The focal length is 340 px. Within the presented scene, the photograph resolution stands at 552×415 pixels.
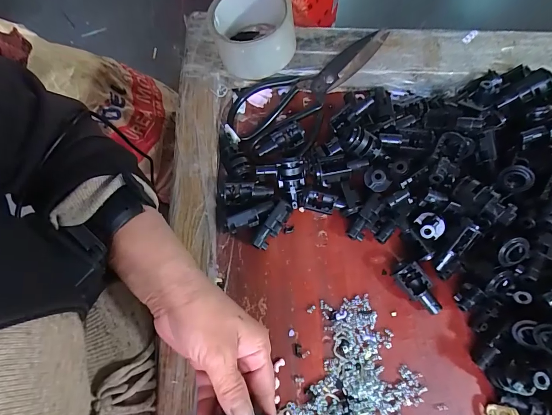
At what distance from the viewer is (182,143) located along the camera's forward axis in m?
0.349

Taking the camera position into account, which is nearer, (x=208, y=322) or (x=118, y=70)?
(x=208, y=322)

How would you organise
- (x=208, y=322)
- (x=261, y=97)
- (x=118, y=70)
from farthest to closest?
(x=118, y=70), (x=261, y=97), (x=208, y=322)

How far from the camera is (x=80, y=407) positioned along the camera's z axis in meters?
0.178

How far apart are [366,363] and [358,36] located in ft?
1.144

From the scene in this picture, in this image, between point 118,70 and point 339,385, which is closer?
point 339,385

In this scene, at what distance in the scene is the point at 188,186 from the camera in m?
0.335

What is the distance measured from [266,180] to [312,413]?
21.6 centimetres

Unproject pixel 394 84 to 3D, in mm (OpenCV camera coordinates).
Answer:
(139, -144, 393)

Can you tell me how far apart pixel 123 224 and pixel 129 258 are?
0.082ft

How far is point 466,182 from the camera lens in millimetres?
305

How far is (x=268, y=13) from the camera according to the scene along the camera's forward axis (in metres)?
0.382

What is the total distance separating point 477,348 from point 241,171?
0.896 feet

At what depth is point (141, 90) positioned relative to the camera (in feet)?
2.313

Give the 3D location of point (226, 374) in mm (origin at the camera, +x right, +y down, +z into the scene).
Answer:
(-33, 109, 220)

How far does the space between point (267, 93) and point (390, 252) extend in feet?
0.731

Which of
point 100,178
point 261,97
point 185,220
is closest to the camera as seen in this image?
point 100,178

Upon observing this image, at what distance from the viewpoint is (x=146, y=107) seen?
28.55 inches

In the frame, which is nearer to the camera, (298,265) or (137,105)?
(298,265)

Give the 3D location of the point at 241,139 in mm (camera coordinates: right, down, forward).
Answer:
(-37, -75, 367)

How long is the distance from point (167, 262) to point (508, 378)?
28.9 centimetres

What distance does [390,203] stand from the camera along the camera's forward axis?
313 millimetres

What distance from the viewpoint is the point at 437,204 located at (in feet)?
1.029
